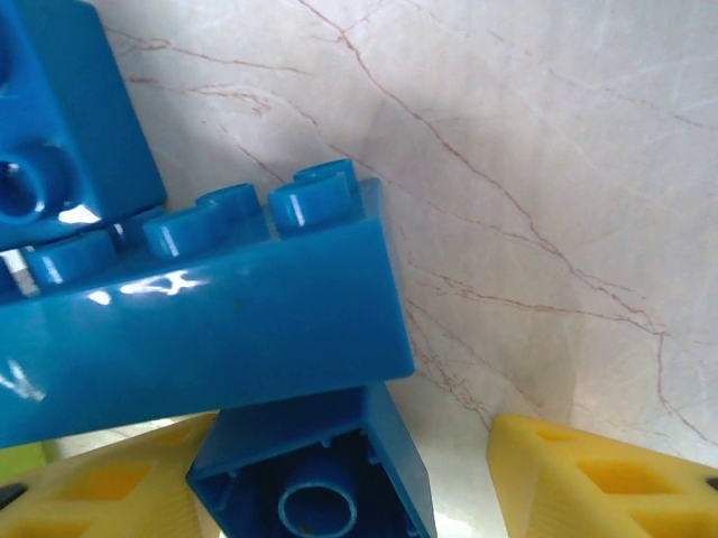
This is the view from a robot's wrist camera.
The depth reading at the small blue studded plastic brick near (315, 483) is 67 millimetres.
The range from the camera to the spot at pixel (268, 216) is 60 millimetres.
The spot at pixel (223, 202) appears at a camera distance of 63 millimetres.
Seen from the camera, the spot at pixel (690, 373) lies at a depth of 84 millimetres.
